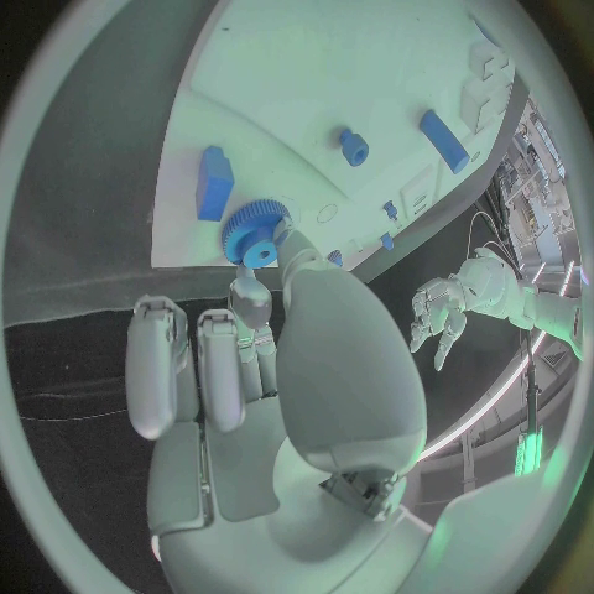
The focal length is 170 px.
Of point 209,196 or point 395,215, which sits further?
point 395,215

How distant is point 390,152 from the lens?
94 millimetres

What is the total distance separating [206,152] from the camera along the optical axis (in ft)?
0.21

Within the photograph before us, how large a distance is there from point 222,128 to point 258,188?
0.04m

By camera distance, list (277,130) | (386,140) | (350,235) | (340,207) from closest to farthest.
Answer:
(277,130)
(386,140)
(340,207)
(350,235)

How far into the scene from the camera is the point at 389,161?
10.2 cm

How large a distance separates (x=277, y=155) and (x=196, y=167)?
0.05 meters

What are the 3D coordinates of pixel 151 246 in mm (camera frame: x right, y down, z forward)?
(-106, -30, 98)

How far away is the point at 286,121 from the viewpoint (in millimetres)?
60

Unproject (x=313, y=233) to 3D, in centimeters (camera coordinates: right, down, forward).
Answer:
(2.5, -5.7, 18.0)

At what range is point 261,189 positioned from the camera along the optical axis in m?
0.10

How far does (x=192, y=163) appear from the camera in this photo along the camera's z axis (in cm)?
6.8

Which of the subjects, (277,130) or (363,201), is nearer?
(277,130)

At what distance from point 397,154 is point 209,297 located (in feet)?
0.79

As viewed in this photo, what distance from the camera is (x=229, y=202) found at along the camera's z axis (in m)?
0.10

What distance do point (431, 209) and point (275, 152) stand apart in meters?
0.37

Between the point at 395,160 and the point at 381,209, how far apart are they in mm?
98

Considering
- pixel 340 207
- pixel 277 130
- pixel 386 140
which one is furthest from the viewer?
pixel 340 207

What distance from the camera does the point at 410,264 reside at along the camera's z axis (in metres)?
0.66

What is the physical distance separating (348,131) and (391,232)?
27.5cm

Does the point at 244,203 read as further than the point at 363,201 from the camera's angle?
No

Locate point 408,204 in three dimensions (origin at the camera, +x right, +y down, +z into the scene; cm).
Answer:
(17.2, -10.8, 19.3)

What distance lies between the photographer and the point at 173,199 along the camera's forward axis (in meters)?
0.08
